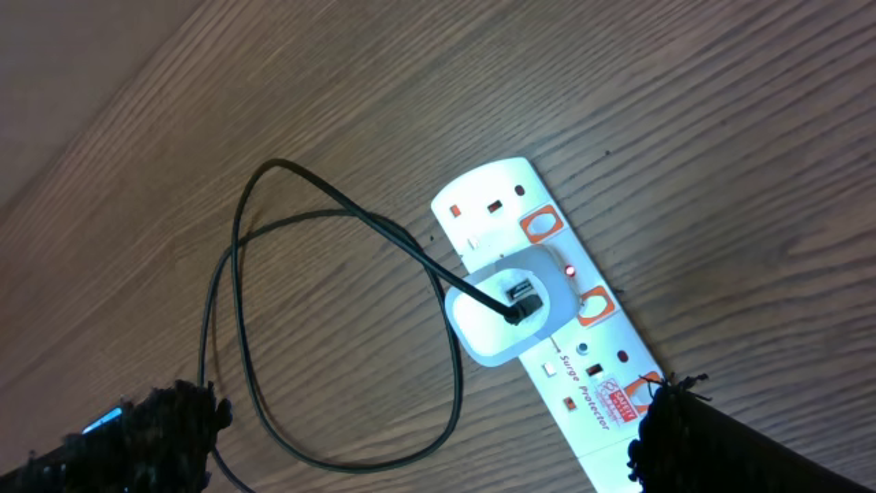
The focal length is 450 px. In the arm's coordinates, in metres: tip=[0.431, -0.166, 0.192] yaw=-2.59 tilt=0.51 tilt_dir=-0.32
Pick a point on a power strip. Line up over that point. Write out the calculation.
Power strip: at (497, 211)
Going straight down, the gripper lands at: (519, 310)
Offset right in the image: about -0.023 m
Offset up in the image: about 0.047 m
Image right, in the arm's axes = (cos(yaw), sin(yaw)) = (cos(-2.59), sin(-2.59)) = (-0.852, -0.524)
Image up, in the arm's axes = (-sin(yaw), cos(yaw)) = (0.524, -0.852)
Move = offset right * image right + offset up * image up = -0.023 * (-0.852, -0.524) + 0.047 * (0.524, -0.852) = (0.044, -0.028) m
Goal = tip + move = (0.431, -0.166) + (0.044, -0.028) = (0.475, -0.194) m
Length of the move = sqrt(0.044^2 + (-0.028)^2) = 0.052 m
Lined up before the move (within 0.02 m)? 0.052 >= 0.02, so no
